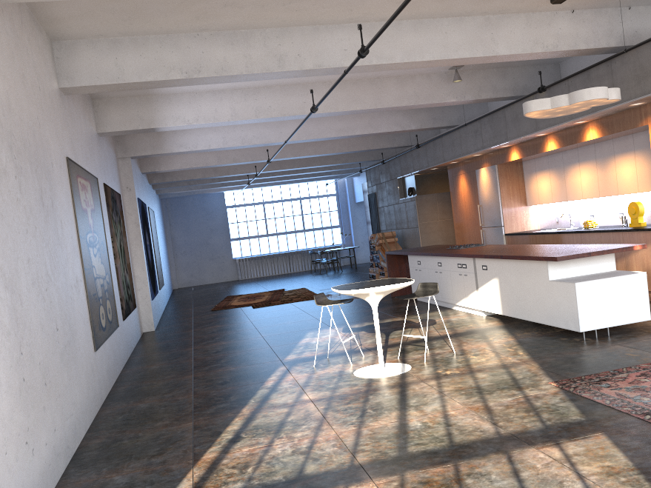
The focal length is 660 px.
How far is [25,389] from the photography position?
14.1 ft

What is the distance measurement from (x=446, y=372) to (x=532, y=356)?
3.16 feet

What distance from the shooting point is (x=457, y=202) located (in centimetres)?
1532

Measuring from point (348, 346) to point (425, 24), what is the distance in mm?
4175

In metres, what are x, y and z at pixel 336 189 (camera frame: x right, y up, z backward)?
(0.46, 2.27, -27.28)

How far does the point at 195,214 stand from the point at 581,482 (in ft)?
77.1

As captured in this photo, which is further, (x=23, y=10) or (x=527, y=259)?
(x=527, y=259)

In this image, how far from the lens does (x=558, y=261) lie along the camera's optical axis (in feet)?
23.8

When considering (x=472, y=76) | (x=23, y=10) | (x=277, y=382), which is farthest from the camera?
(x=472, y=76)

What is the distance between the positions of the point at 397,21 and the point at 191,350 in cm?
559

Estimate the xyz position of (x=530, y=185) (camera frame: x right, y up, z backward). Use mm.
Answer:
(4081, 1162, -13038)

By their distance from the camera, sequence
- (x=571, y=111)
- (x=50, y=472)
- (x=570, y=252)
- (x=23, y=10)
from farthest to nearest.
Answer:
(x=571, y=111)
(x=570, y=252)
(x=23, y=10)
(x=50, y=472)

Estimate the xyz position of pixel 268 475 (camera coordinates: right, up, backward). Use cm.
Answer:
(-38, -155, -435)

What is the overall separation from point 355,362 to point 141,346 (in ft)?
16.3

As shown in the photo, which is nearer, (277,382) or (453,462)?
(453,462)

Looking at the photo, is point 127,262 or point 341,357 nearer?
point 341,357

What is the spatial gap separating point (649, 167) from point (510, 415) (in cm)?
625

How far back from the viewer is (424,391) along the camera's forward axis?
5.97 meters

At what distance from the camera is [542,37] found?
27.4 feet

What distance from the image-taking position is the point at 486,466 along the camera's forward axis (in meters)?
4.02

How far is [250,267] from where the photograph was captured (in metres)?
26.3

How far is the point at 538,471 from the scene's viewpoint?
12.6 ft

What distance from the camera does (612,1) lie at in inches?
325
